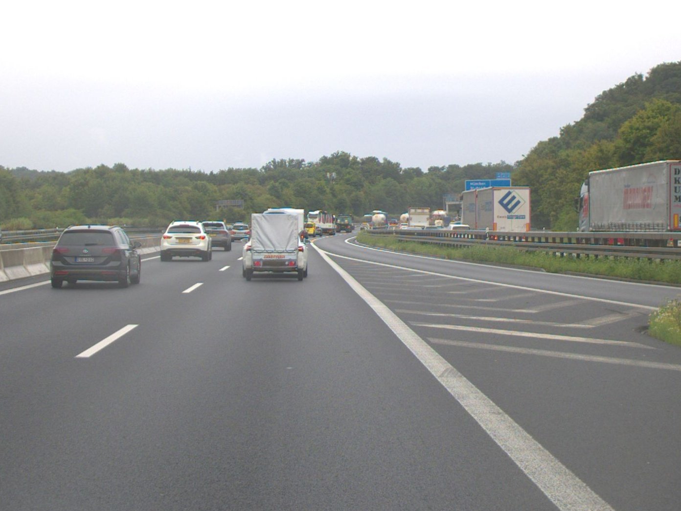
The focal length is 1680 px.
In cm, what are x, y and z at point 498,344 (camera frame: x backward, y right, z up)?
(-2100, 197, -110)

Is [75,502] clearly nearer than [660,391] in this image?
Yes

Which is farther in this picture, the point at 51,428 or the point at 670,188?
the point at 670,188

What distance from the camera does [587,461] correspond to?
1085 centimetres

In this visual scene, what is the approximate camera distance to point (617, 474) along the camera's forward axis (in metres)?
10.2

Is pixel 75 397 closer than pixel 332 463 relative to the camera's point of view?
No

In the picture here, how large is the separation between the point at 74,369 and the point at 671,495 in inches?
349

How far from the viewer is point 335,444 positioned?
1139 cm

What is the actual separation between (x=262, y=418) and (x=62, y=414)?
1.63 meters

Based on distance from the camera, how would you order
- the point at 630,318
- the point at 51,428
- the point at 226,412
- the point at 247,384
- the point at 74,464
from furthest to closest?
the point at 630,318, the point at 247,384, the point at 226,412, the point at 51,428, the point at 74,464

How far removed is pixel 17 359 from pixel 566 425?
7.73 metres

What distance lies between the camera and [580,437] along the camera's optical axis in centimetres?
1211

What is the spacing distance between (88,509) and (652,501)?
122 inches

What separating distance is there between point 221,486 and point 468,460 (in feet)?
6.24

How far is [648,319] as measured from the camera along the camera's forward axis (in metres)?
26.4

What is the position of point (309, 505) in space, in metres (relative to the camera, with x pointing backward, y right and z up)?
(-9.05, -0.17, -1.34)

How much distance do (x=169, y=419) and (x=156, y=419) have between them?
22 cm

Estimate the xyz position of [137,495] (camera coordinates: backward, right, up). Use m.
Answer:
(-9.33, -1.13, -1.32)

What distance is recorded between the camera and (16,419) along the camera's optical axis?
12898 millimetres

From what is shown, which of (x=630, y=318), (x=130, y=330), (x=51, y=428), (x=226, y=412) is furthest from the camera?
(x=630, y=318)

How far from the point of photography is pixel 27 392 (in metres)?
14.9

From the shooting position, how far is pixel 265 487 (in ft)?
32.1

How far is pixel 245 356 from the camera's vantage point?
62.5ft
